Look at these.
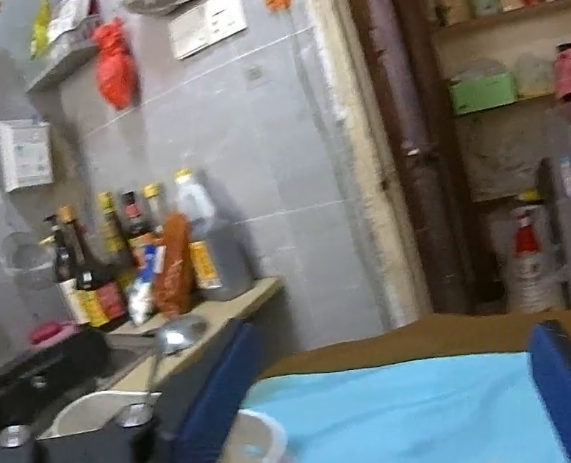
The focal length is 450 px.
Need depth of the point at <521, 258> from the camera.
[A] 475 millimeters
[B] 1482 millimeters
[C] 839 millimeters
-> B
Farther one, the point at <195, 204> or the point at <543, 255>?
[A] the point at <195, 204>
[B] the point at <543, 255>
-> B
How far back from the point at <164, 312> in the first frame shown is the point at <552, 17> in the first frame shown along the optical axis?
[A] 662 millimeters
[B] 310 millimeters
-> A
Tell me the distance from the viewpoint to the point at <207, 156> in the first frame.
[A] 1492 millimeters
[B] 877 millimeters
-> B
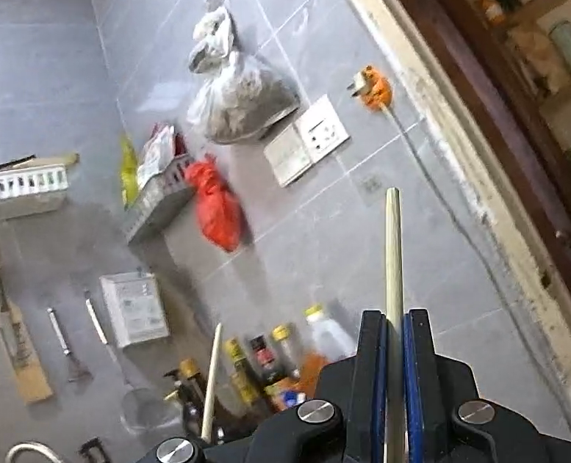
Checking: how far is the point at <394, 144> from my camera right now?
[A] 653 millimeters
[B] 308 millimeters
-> A
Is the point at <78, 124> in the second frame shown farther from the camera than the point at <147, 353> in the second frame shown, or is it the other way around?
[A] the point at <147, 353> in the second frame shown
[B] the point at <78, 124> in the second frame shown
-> B
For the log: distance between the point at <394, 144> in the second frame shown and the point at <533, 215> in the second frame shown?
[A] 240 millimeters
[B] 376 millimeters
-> A
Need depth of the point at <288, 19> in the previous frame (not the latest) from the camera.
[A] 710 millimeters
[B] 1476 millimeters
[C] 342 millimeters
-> A
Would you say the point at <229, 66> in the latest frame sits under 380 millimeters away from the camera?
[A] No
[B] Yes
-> A
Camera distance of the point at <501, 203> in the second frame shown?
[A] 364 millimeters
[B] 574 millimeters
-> B
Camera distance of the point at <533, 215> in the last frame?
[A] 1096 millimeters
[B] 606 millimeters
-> B
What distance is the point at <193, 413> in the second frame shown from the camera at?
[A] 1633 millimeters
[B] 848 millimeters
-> B
